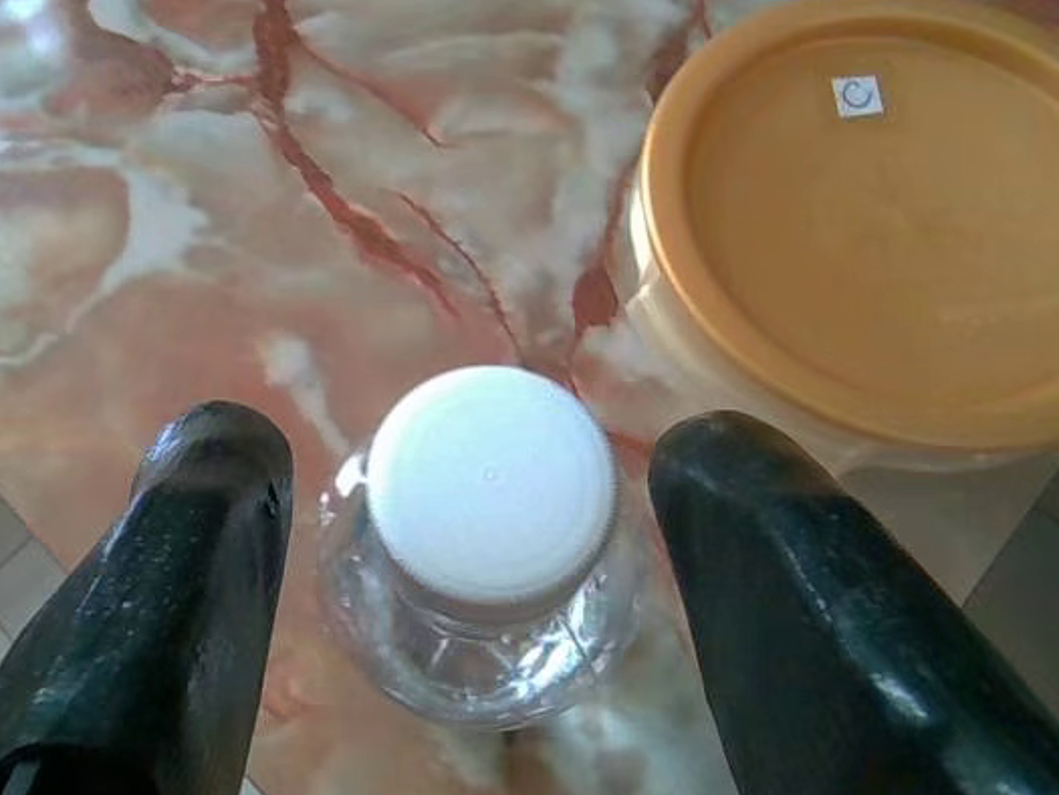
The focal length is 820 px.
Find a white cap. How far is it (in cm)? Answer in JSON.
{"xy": [491, 465], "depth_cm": 8.4}
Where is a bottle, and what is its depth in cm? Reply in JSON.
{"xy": [487, 553], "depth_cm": 7.9}
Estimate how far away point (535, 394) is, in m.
0.087
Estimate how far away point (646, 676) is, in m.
0.201
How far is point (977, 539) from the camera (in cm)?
21.0
